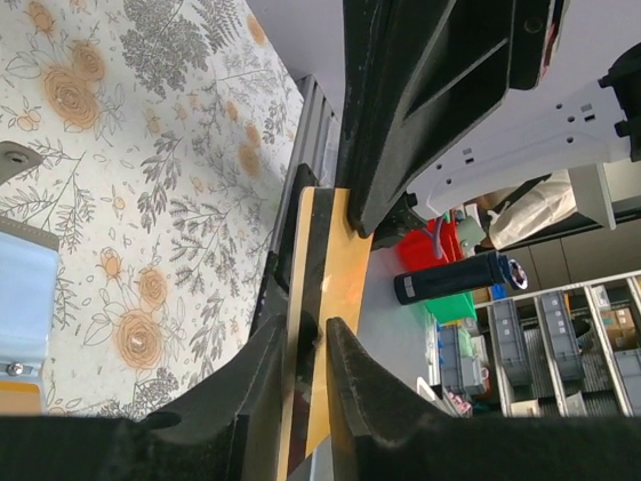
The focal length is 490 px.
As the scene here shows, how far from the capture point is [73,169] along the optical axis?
1.052ft

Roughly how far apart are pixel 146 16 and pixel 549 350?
14.046ft

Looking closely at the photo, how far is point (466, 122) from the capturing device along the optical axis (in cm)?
17.5

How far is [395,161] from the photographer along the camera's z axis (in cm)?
15.6

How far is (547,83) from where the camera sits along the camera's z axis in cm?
74.4

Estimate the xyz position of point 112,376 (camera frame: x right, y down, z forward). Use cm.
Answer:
(-13.1, 8.5, 30.2)

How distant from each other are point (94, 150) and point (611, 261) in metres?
4.808

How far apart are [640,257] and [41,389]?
191.70 inches

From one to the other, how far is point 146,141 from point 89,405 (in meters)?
0.209

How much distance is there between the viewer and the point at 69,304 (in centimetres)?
28.9

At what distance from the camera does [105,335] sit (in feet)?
1.005

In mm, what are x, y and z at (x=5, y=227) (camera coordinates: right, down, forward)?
(-168, -7, 258)

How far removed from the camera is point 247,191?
514 mm

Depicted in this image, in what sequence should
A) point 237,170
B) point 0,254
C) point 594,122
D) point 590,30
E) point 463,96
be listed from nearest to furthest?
point 463,96, point 0,254, point 594,122, point 237,170, point 590,30

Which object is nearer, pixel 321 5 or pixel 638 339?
pixel 321 5

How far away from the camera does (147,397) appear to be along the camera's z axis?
1.055 ft

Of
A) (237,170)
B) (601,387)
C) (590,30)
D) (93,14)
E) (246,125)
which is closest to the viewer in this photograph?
(93,14)

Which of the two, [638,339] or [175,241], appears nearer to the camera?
[175,241]

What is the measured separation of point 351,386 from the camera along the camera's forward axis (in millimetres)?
88

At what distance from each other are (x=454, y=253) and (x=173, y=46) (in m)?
0.772

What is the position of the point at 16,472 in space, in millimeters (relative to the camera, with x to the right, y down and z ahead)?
(-19, 15, 30)

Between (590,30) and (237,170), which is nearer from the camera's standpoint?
(237,170)

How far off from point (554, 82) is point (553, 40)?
0.654m
